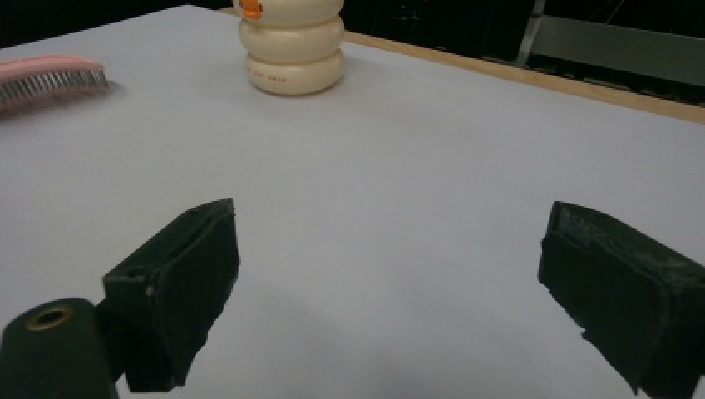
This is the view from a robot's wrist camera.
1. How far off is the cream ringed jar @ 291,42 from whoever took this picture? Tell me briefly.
The cream ringed jar @ 291,42 appears at a camera distance of 0.320 m.
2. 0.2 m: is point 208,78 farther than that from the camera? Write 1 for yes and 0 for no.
1
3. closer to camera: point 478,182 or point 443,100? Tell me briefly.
Looking at point 478,182 and point 443,100, the camera sits closer to point 478,182.
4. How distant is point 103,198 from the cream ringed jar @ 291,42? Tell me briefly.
distance from the cream ringed jar @ 291,42 to point 103,198 is roughly 0.195 m
